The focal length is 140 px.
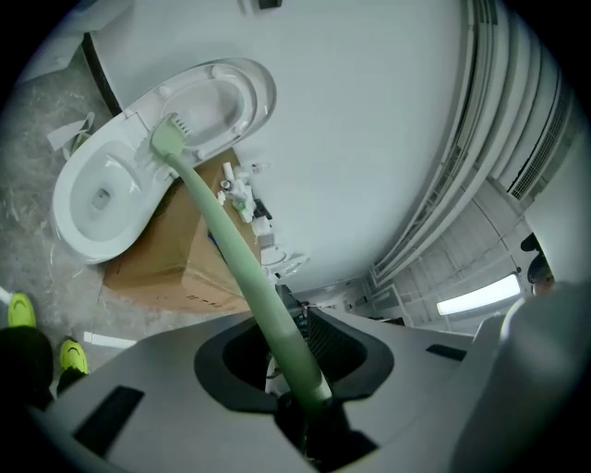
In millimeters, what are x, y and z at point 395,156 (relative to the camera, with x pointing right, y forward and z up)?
(878, 963, 723)

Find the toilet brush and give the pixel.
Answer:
(232,250)

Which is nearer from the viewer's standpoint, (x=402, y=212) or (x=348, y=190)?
(x=348, y=190)

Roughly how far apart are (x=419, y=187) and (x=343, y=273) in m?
2.010

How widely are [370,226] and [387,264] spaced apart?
1144mm

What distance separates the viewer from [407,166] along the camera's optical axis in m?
1.044

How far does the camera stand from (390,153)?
94.2 centimetres

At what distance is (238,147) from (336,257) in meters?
1.879

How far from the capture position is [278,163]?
90.1 cm

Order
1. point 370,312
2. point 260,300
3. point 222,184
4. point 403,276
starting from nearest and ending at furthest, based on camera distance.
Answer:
1. point 260,300
2. point 222,184
3. point 403,276
4. point 370,312

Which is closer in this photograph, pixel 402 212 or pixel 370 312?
pixel 402 212

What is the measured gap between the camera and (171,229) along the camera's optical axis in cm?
37.2

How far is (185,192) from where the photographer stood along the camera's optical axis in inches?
19.04

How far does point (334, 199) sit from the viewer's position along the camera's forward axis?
1237 millimetres

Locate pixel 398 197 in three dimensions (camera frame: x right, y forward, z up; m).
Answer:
(1.164, 1.334, 0.472)

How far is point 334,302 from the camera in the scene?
395.6 centimetres

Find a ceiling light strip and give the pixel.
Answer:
[480,298]

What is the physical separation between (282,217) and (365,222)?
100.0cm

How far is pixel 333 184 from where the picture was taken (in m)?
1.115
